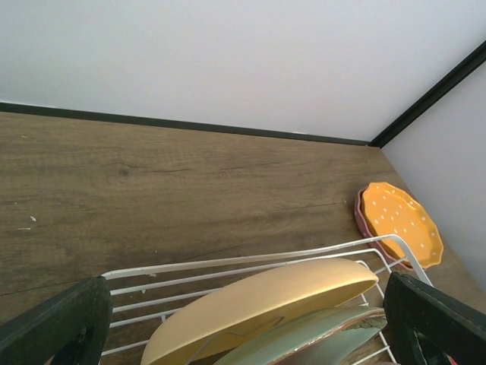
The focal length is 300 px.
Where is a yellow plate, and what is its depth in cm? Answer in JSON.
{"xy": [225, 318], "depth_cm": 16.6}
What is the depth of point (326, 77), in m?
0.603
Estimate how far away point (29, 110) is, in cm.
40.2
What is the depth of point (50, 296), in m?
0.278
